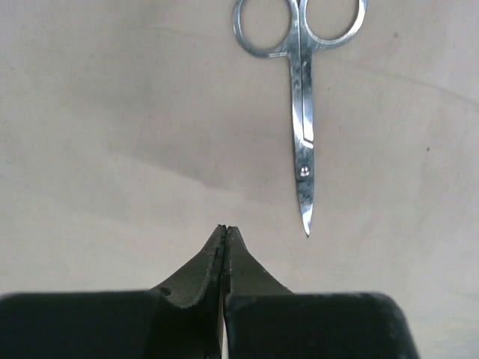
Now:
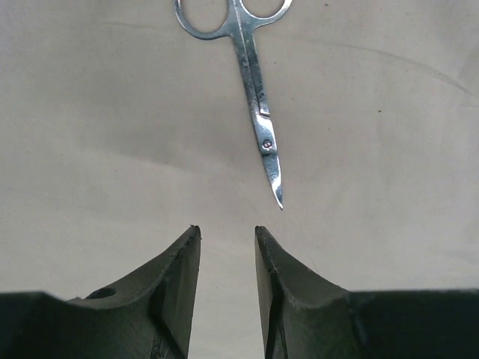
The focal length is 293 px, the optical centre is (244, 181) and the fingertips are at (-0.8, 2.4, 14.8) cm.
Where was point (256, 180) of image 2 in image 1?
[286, 205]
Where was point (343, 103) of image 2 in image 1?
[392, 137]
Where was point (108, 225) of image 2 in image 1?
[124, 231]
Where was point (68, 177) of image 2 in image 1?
[89, 181]
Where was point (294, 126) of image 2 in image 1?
[336, 156]
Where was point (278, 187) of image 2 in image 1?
[308, 214]
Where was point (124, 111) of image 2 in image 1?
[159, 121]
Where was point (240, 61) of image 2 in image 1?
[293, 84]
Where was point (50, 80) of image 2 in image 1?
[86, 81]
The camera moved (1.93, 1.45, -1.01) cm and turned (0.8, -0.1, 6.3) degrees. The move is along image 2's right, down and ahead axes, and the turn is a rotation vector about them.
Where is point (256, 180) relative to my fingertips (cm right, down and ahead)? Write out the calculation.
Same point in image 1: (286, 205)
Lens distortion: small
Without the rotation = (286, 205) rotated by (-0.8, 0.1, -6.3) degrees = (289, 204)
Disparity in x = 289 - 256 = 33 px
Pixels from centre = 289 - 244 = 45 px
Depth = (focal length · move right - pixels from centre · move ahead) / disparity = (293 · 1.93 - 45 · (-1.01)) / 33 = (565.49 - (-45.45)) / 33 = 610.94 / 33 = 18.5 cm
Right of the camera = (x - centre x) · depth / focal length = (256 - 244) · 18.5 / 293 = 0.8 cm
Down from the camera = (y - centre y) · depth / focal length = (180 - 181) · 18.5 / 293 = -0.1 cm
Offset = (right, down, depth) - fingertips = (0.8, -0.1, 18.5) - (-0.8, 2.4, 14.8) = (1.6, -2.5, 3.7) cm
Between the fingers? no
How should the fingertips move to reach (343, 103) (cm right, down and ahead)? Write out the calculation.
Same point in image 1: (392, 137)
Lens distortion: small
Without the rotation = (392, 137) rotated by (-0.8, 0.1, -6.3) degrees = (387, 125)
Disparity in x = 387 - 343 = 44 px
Pixels from centre = 387 - 244 = 143 px
Depth = (focal length · move right - pixels from centre · move ahead) / disparity = (293 · 1.93 - 143 · (-1.01)) / 44 = (565.49 - (-144.43)) / 44 = 709.92 / 44 = 16.1 cm
Right of the camera = (x - centre x) · depth / focal length = (343 - 244) · 16.1 / 293 = 5.4 cm
Down from the camera = (y - centre y) · depth / focal length = (103 - 181) · 16.1 / 293 = -4.3 cm
Offset = (right, down, depth) - fingertips = (5.4, -4.3, 16.1) - (-0.8, 2.4, 14.8) = (6.2, -6.7, 1.3) cm
Between the fingers? no
